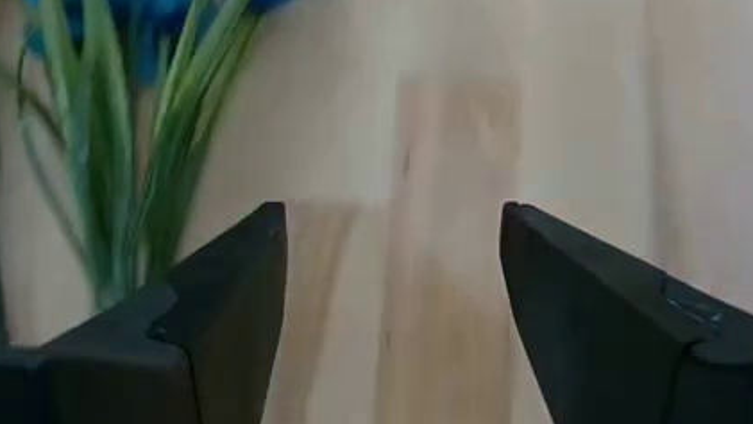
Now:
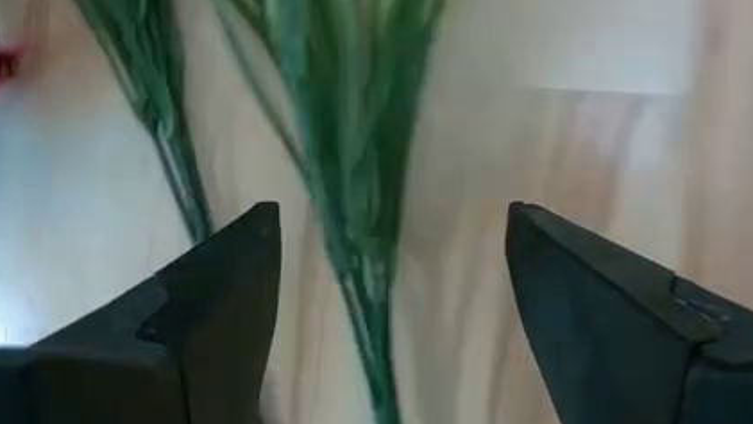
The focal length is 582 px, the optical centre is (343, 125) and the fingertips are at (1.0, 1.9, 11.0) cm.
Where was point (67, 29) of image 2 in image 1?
out of view
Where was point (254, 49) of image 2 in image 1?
[55, 165]
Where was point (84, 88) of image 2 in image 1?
out of view
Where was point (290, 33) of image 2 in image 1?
[78, 150]
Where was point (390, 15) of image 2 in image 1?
[162, 137]
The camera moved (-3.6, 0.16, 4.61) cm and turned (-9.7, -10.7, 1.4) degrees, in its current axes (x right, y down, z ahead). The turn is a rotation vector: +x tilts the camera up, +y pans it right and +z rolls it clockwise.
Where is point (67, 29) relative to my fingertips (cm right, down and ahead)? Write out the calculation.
Match in image 1: out of view, so can't triangulate
Estimated depth ~ 20.6 cm
Right of the camera = (x - centre x) * depth / focal length = (67 - 343) * 20.6 / 582 = -9.8 cm
Down from the camera = (y - centre y) * depth / focal length = (29 - 125) * 20.6 / 582 = -3.4 cm
Offset = (right, down, depth) - fingertips = (-9.8, -3.4, 20.6) - (1.0, 1.9, 11.0) = (-10.8, -5.3, 9.6) cm
Would closing now pinch that exact spot? no
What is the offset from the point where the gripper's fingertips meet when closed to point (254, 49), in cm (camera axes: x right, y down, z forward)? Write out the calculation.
Match in image 1: (55, 165)
Lens distortion: small
With the camera's turn undone = (55, 165) rotated by (9.7, 10.7, -1.4) degrees = (180, 72)
Shift in x = 180 - 254 = -74 px
Pixels from centre = 180 - 343 = -163 px
Depth = (focal length * move right - pixels from centre * move ahead) / shift = (582 * (-3.6) - (-163) * 4.61) / (-74) = (-2095.2 - (-751.43)) / (-74) = -1343.77 / (-74) = 18.2 cm
Right of the camera = (x - centre x) * depth / focal length = (254 - 343) * 18.2 / 582 = -2.8 cm
Down from the camera = (y - centre y) * depth / focal length = (49 - 125) * 18.2 / 582 = -2.4 cm
Offset = (right, down, depth) - fingertips = (-2.8, -2.4, 18.2) - (1.0, 1.9, 11.0) = (-3.8, -4.3, 7.2) cm
Would closing now pinch that exact spot? no
